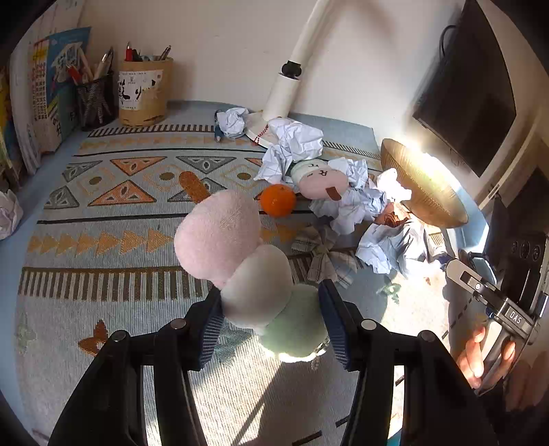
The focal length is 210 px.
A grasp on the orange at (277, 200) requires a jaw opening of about 3.8 cm.
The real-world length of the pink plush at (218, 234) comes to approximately 5.0 cm.
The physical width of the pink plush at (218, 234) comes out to 3.4 cm.
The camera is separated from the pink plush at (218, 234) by 9.4 cm.
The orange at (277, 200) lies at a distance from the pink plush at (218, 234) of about 13.5 cm.
